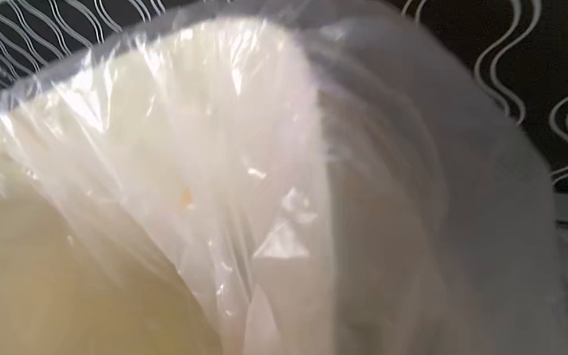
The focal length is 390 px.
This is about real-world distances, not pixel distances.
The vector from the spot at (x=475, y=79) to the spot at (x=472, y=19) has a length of 4.8 cm.
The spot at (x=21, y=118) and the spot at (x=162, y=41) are 9.1 cm apart.
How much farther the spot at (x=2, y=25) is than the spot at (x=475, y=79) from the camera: 16.5 cm.
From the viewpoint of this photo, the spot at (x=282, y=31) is 12.9 cm away.
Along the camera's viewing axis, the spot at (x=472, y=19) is 26.7 cm out.
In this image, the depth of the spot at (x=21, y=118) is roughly 17.5 cm.
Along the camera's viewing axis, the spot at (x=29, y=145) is 18.5 cm out.
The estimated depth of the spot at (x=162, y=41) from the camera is 15.0 cm.
